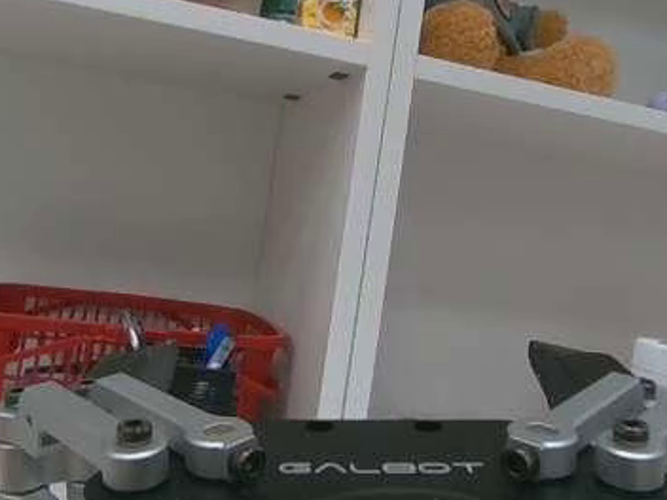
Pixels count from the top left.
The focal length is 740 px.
Operator: Can you measure the surface at x=321, y=374 to the surface at x=567, y=254 (millimeters)? Answer in a sentence.
Robot: In the real scene, the surface at x=321, y=374 and the surface at x=567, y=254 are separated by 448 mm, point to point.
Operator: From the camera, how far is the surface at x=254, y=319 (millimeters)? Answer in a sentence.
Robot: The estimated depth of the surface at x=254, y=319 from the camera is 710 mm.
Operator: how far away is the surface at x=592, y=224 from the surface at x=254, y=319
Give it in millimeters. Answer in a sentence.
Robot: The actual distance between the surface at x=254, y=319 and the surface at x=592, y=224 is close to 431 mm.
Operator: what depth is the surface at x=235, y=447 at
Give it in millimeters. Answer in a sentence.
Robot: In this image, the depth of the surface at x=235, y=447 is roughly 121 mm.
Operator: Next: the surface at x=190, y=321 or the surface at x=321, y=374, which is closer to the camera? Answer in a sentence.
Robot: In the comparison between the surface at x=190, y=321 and the surface at x=321, y=374, the closer to the camera is the surface at x=321, y=374.
Operator: What's the distance from my viewpoint to the surface at x=567, y=254 (millimeters)? Answer in a sentence.
Robot: The distance between the lens and the surface at x=567, y=254 is 881 mm.
